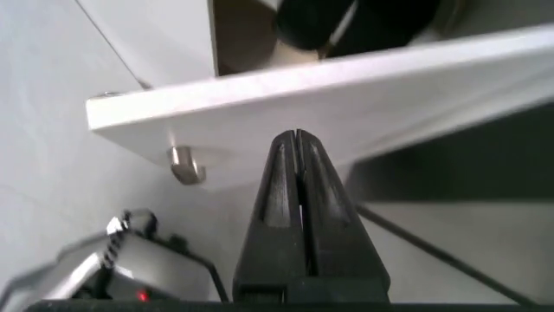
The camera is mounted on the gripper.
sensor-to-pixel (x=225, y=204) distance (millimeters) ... 914
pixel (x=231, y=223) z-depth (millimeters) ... 912
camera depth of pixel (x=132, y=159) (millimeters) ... 881
